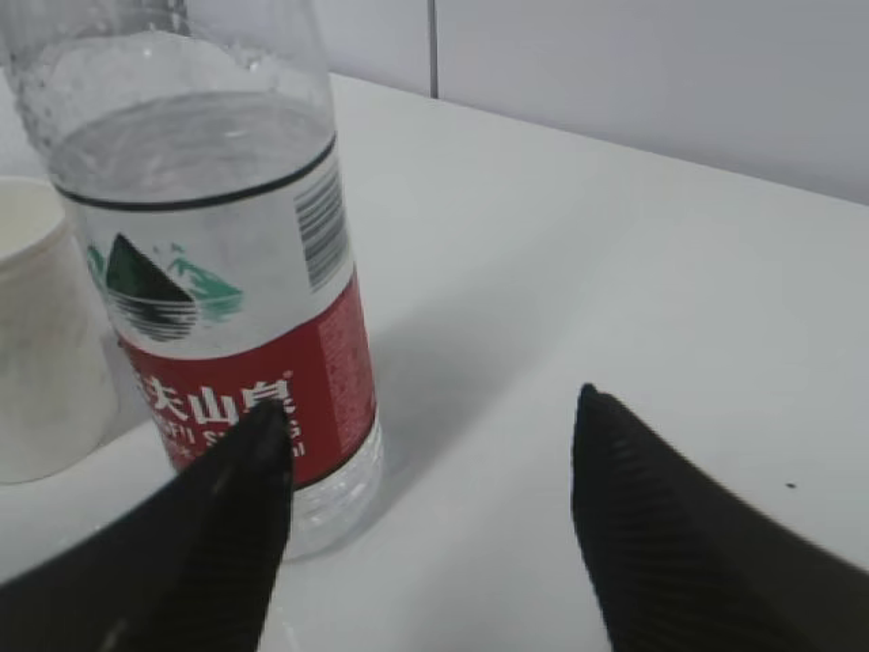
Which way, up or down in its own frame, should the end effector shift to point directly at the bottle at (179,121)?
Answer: Up
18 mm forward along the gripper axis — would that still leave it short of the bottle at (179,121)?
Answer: Yes
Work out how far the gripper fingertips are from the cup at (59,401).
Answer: 15.5 cm
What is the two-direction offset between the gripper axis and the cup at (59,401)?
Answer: Left 11.9 cm, down 4.6 cm
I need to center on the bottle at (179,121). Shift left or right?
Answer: Left
